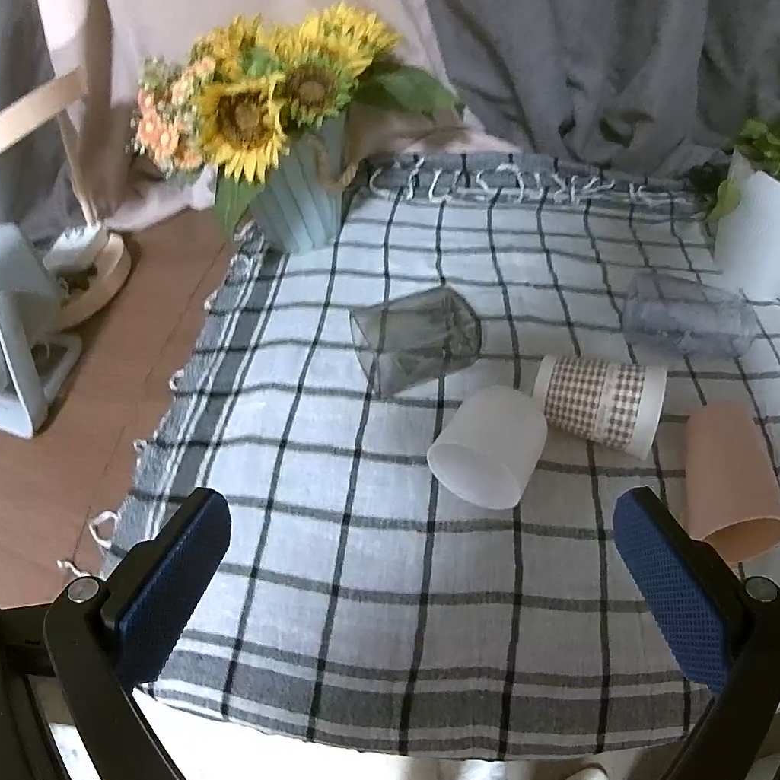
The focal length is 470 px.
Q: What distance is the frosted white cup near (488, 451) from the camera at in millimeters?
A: 273 mm
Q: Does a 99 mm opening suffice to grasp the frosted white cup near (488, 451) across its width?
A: yes
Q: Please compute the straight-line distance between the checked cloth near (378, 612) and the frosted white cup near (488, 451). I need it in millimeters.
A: 127 mm
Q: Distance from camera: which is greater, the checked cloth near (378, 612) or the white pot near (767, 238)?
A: the white pot
